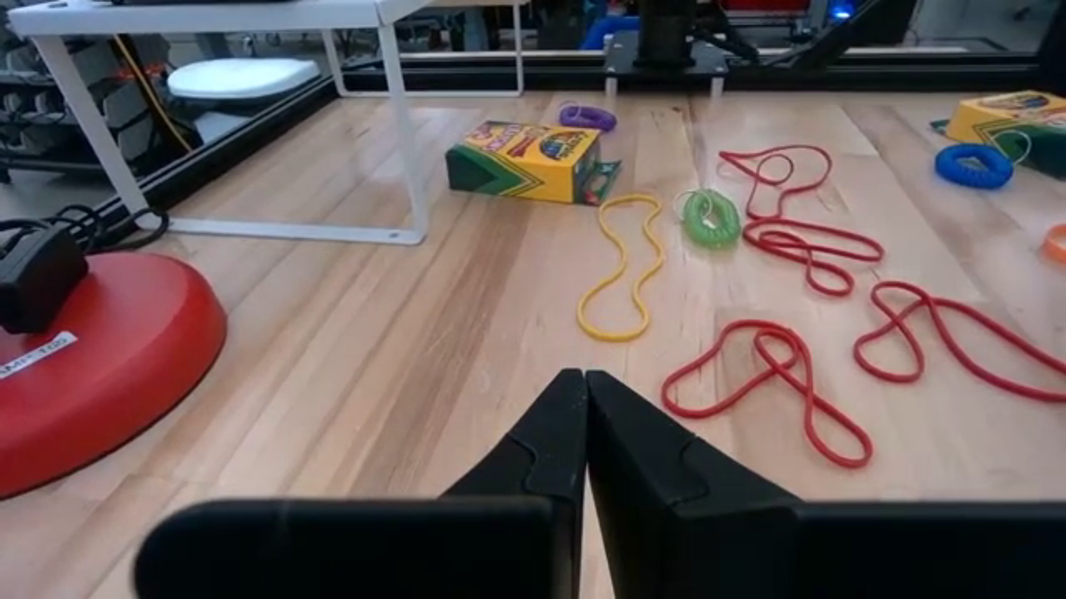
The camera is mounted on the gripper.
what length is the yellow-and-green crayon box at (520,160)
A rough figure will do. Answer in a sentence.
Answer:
Along its longest axis, the yellow-and-green crayon box at (520,160) measures 5 in.
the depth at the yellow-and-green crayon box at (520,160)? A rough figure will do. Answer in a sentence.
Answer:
The z-distance from the camera to the yellow-and-green crayon box at (520,160) is 15 in.
